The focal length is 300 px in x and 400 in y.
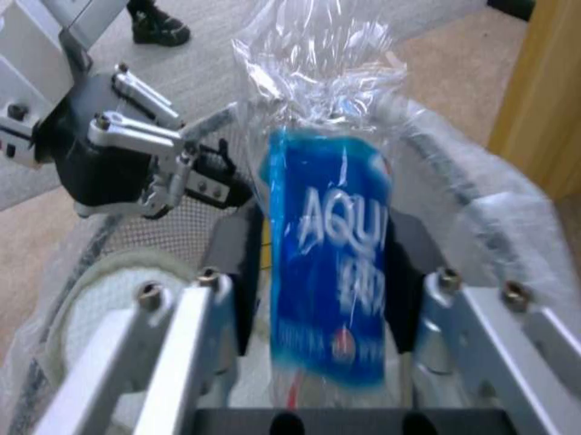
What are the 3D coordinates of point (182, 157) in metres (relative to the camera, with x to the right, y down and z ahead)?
(-0.068, -0.027, 0.184)

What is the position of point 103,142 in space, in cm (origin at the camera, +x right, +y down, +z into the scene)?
(-10.0, -2.9, 15.4)

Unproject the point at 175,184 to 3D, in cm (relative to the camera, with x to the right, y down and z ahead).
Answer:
(-7.2, -1.5, 18.3)

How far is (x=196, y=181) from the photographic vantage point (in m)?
0.19

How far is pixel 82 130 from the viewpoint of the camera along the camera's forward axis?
0.15 metres

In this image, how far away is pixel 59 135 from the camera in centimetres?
15.4

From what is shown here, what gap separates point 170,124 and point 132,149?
0.135 ft

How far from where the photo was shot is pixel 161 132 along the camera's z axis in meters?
0.18

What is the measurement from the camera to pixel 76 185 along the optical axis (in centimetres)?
15.7

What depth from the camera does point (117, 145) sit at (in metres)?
0.16

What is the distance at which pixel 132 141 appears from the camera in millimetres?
163

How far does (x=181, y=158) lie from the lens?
18.3 centimetres

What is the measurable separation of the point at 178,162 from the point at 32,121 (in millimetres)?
71

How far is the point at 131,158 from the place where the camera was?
0.17m
